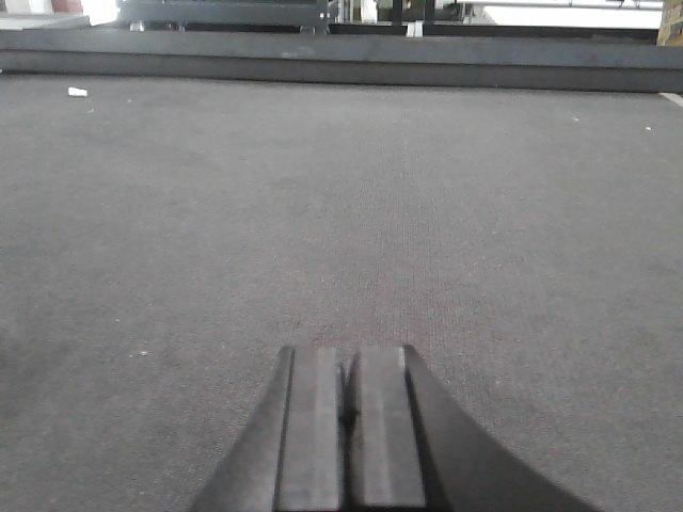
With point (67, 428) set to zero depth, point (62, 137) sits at 0.41 m.
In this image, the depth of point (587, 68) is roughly 0.89 m.
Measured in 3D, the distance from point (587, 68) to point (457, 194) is 0.50 m.
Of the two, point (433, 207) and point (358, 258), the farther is point (433, 207).
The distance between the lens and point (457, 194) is 0.56 m.
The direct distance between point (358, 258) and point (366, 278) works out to 0.03 m.
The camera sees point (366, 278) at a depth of 0.42 m.
